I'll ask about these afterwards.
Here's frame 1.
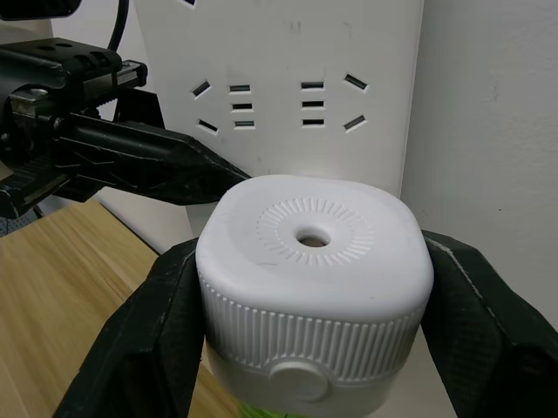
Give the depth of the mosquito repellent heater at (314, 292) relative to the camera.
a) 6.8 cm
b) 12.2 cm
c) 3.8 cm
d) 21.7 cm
a

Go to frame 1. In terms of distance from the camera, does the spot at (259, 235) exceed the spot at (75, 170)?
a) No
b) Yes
a

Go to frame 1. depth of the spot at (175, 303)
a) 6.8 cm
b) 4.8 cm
a

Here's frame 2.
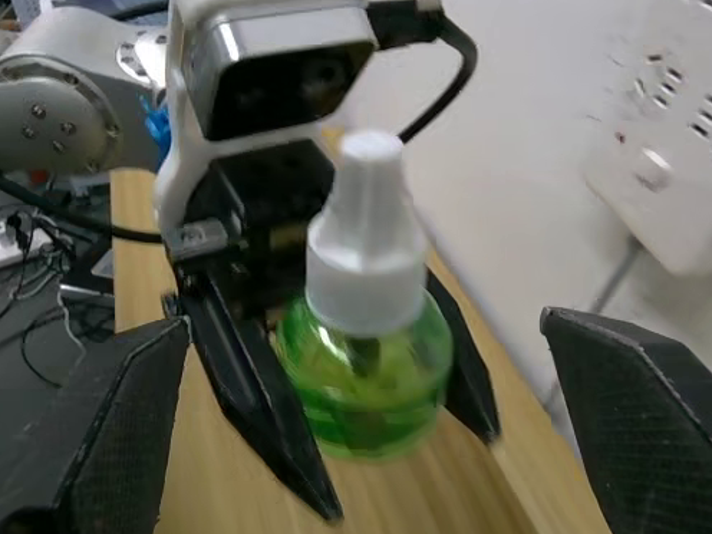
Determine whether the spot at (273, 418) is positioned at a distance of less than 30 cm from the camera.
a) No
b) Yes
b

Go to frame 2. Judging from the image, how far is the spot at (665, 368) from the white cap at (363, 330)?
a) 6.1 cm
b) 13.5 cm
a

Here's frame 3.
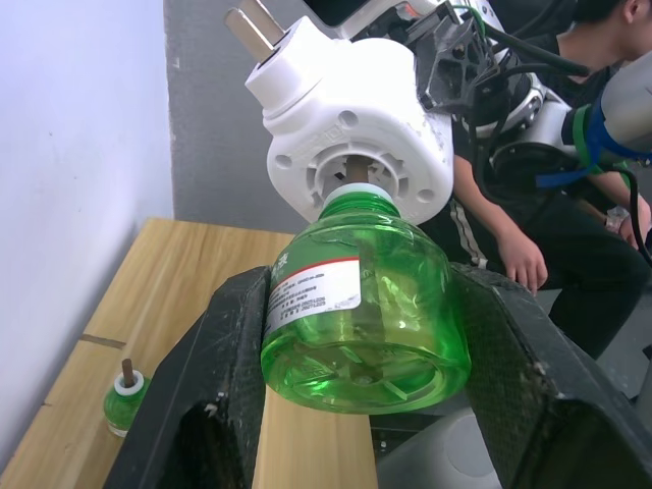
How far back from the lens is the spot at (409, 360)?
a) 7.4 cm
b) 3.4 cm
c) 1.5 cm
a

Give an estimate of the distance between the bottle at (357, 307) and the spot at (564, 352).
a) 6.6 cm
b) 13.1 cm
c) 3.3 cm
c

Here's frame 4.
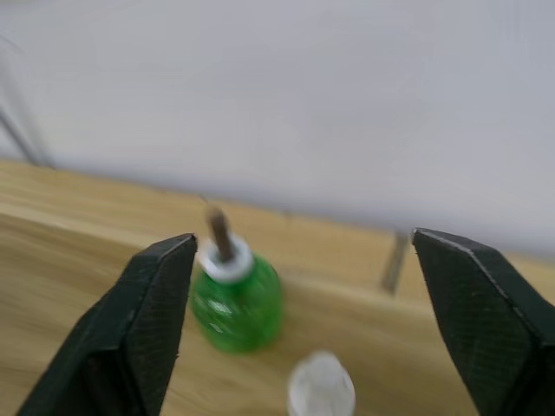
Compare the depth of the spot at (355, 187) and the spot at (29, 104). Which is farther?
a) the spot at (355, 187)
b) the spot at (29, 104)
b

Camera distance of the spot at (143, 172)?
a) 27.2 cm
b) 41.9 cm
a

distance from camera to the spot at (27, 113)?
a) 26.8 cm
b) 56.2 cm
a

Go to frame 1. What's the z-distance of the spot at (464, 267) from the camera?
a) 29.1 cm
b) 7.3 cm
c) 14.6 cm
b

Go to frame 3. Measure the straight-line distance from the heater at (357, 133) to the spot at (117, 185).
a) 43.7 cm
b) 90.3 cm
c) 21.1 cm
a

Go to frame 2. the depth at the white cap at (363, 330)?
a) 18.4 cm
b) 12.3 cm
b

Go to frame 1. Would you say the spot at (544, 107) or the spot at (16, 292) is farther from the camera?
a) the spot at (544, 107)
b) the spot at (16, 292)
b

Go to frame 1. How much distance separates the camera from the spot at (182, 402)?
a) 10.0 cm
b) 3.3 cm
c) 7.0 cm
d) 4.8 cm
c

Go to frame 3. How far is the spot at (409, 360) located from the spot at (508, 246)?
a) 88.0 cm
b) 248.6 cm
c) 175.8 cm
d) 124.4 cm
a

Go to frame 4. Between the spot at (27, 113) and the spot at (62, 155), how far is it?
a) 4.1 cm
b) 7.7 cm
a

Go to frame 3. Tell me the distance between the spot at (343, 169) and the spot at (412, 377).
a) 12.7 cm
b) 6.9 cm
b

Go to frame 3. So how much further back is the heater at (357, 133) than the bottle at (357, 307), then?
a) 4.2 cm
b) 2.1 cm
a

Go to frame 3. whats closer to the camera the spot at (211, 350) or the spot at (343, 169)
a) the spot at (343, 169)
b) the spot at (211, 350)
b

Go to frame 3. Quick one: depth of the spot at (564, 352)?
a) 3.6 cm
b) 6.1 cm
b

